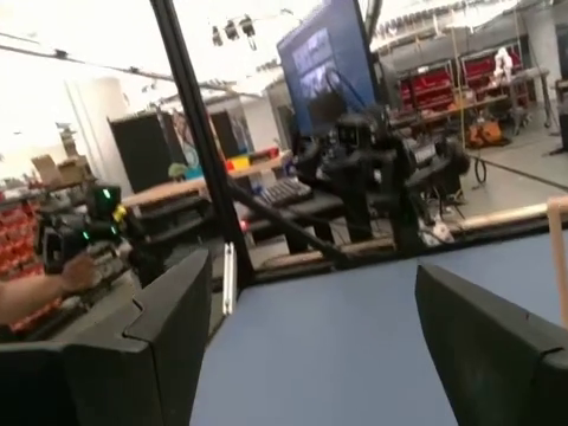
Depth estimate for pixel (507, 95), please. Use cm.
The estimated depth of pixel (507, 95) from the camera is 500.8 cm.
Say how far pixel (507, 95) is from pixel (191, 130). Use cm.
Between pixel (507, 95) and pixel (191, 130), the distance is 541.6 cm.
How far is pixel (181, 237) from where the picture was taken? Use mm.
Relative to the camera, pixel (181, 237) sits at a depth of 967 mm.
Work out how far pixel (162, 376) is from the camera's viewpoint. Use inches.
The camera sees pixel (162, 376) at a depth of 2.4 in.
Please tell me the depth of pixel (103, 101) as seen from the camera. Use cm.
Pixel (103, 101) sits 433.3 cm from the camera.
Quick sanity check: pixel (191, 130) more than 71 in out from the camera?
No
